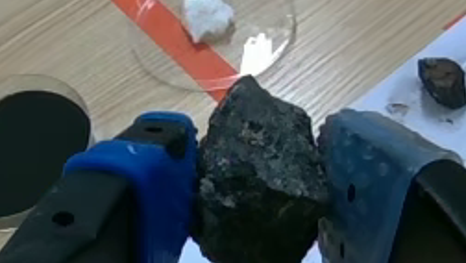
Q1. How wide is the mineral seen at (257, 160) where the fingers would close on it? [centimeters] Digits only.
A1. 3

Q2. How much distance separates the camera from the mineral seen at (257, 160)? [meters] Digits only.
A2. 0.14

